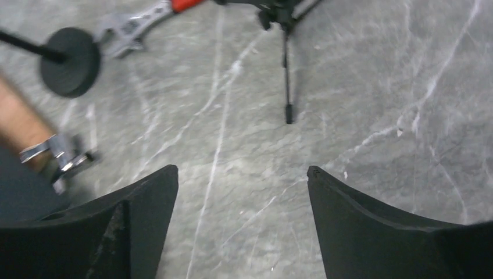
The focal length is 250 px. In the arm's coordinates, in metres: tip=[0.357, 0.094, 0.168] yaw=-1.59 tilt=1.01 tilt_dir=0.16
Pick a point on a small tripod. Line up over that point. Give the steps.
Small tripod: pixel (278, 17)
Going straight down, the gripper lands at: (281, 169)
Gap right in the image ≈ 0.009 m
Gap up in the image ≈ 0.149 m
Image right, in the arm's axes = (cos(yaw), sin(yaw)) = (cos(-1.59), sin(-1.59)) = (-0.019, -1.000)
Image up, in the arm's axes = (-sin(yaw), cos(yaw)) = (1.000, -0.019)
Move = gap right * image right + gap up * image up = 0.009 * (-0.019, -1.000) + 0.149 * (1.000, -0.019) = (0.149, -0.012) m
Goal = tip + move = (0.357, 0.094) + (0.149, -0.012) = (0.506, 0.082) m
Distance to move = sqrt(0.149^2 + (-0.012)^2) = 0.149 m
Lined up before the move (within 0.02 m)? 0.149 >= 0.02, so no
